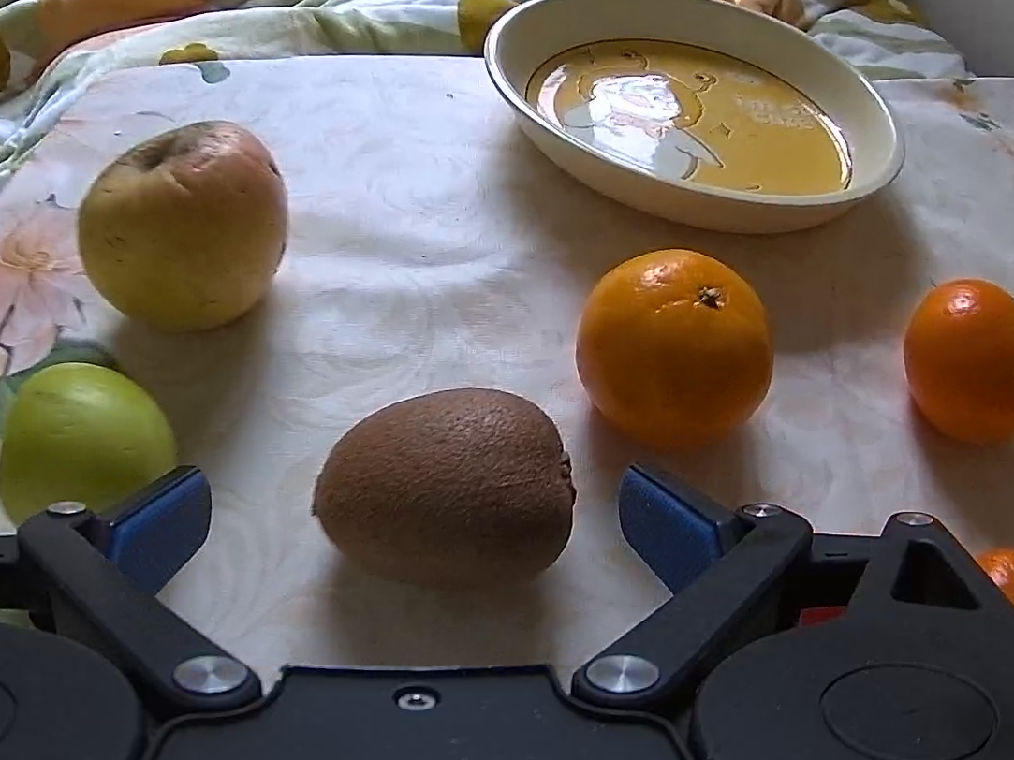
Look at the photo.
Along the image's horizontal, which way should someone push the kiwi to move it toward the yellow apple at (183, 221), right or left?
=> left
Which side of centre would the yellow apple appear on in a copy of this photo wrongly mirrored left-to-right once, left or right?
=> right
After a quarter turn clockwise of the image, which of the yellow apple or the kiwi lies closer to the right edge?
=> the yellow apple
